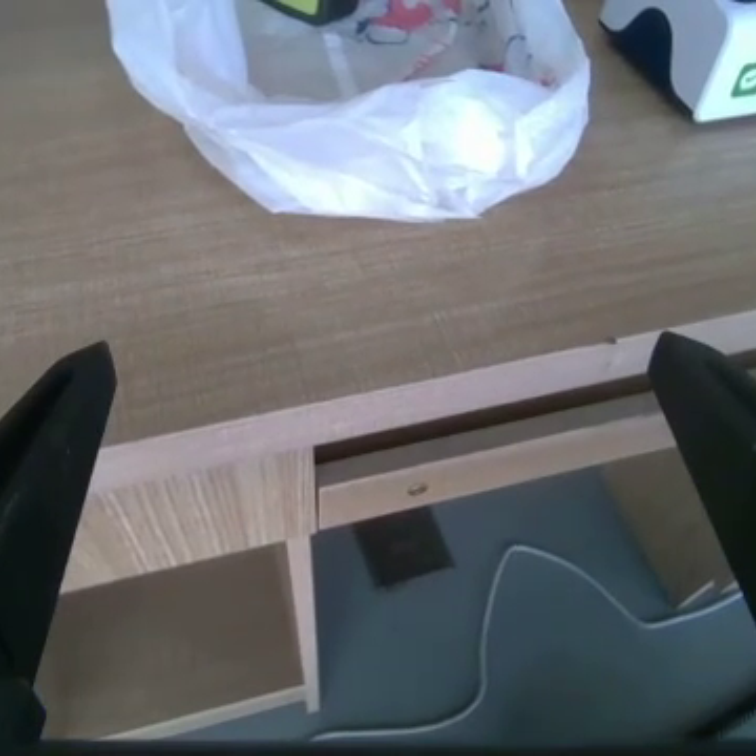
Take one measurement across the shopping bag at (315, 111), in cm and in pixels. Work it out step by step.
True size ≈ 18.9 cm
Endpoints: (158, 111), (589, 111)
Size in pixels = 589 − 158 = 431 px
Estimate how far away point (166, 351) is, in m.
0.27
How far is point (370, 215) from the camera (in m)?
0.29
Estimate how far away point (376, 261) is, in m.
0.30
